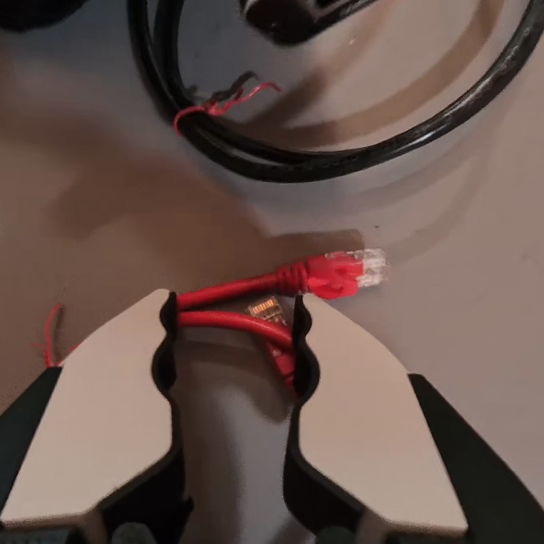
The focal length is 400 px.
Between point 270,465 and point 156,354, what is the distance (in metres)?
0.077

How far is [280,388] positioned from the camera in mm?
149

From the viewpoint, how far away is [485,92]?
0.456 ft

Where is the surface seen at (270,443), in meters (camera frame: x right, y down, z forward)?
(-0.001, 0.066, 0.145)

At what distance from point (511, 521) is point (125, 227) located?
146mm

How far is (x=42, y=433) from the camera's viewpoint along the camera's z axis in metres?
0.070

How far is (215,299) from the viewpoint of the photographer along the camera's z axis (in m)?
0.148

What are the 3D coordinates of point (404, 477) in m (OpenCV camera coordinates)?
(0.023, 0.037, 0.069)

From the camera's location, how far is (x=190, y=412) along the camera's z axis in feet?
0.479

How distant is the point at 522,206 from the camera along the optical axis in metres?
0.162

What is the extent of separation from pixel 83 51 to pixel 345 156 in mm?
116

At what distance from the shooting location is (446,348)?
0.153 metres

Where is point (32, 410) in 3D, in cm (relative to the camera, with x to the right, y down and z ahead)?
(-4.9, 2.9, 7.5)

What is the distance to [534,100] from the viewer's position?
169 millimetres

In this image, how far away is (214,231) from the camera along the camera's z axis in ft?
0.517
